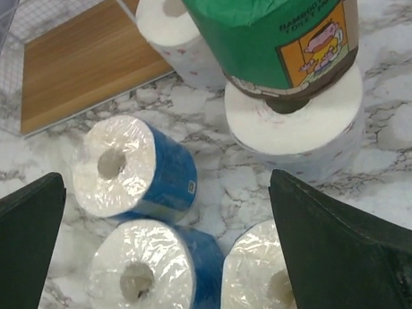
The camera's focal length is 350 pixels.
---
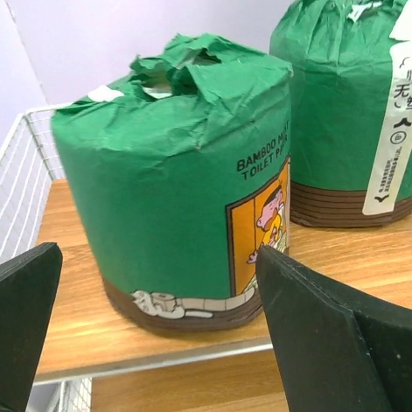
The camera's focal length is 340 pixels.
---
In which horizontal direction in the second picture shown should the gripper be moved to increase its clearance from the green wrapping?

left

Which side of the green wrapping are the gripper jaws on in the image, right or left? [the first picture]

left

